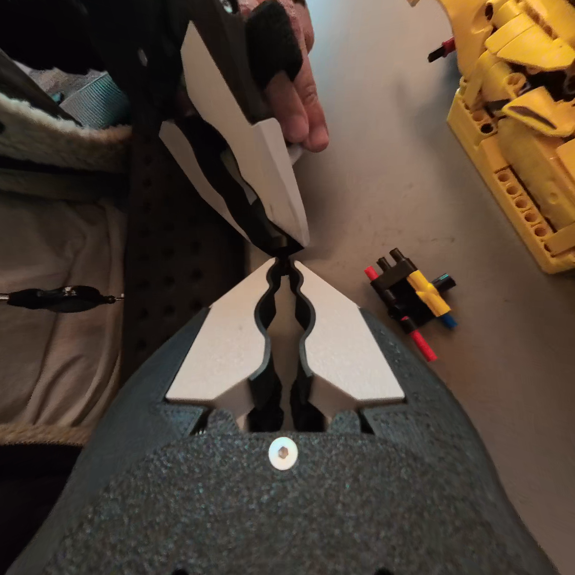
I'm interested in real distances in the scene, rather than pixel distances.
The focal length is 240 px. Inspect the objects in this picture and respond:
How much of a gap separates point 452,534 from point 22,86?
32.3 cm

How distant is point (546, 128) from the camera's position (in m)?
0.089

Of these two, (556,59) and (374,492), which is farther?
(556,59)

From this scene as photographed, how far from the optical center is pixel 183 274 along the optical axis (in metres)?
0.169

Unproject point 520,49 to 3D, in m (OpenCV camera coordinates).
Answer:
(0.089, -0.091, 0.092)

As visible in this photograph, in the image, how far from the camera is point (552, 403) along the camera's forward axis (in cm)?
10.7

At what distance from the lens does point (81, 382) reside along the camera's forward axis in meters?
0.210

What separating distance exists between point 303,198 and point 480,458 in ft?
0.510

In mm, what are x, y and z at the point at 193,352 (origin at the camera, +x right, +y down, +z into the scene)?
(-30, 21, 77)

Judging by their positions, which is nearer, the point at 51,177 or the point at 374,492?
the point at 374,492

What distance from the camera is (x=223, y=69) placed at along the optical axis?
0.311ft

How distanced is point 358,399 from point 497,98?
0.452ft

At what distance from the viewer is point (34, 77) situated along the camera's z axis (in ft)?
0.852

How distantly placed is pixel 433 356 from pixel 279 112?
0.454 feet

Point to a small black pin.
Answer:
(282, 260)

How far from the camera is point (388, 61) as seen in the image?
0.162 meters

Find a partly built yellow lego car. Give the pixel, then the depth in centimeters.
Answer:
[529, 155], 10.1 centimeters

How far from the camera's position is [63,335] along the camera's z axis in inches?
8.08

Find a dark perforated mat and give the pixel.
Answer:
(174,249)

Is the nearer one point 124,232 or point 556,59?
point 556,59
